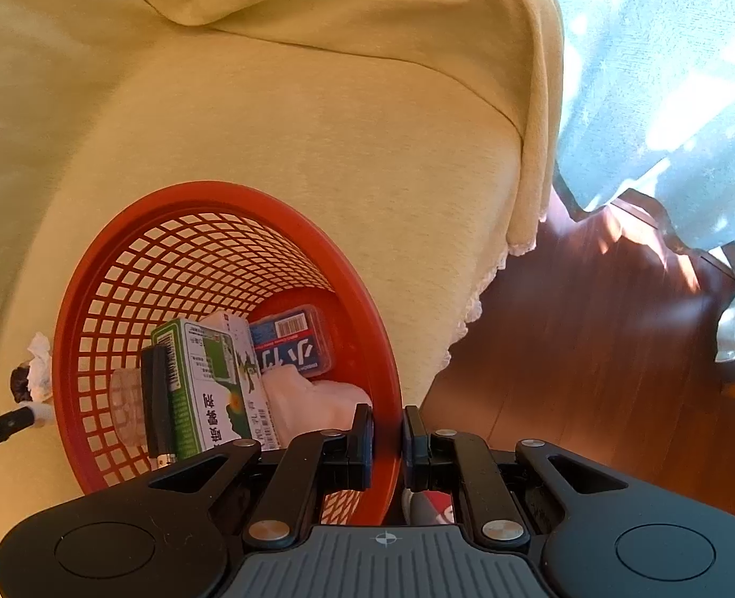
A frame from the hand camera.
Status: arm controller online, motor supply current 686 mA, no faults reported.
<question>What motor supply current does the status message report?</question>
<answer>The reported motor supply current is 686 mA.</answer>
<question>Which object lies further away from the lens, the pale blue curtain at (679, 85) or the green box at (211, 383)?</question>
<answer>the pale blue curtain</answer>
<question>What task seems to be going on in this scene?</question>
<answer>Handling a basket of small items</answer>
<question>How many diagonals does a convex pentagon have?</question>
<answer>Five diagonals</answer>
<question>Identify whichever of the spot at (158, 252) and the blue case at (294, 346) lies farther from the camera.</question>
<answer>the blue case at (294, 346)</answer>
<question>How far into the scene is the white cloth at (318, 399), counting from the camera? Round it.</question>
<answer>approx. 11 inches</answer>
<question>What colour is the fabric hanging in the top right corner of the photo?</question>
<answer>The fabric in the top right corner is light blue.</answer>
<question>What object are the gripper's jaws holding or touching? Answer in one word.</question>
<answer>Basket</answer>
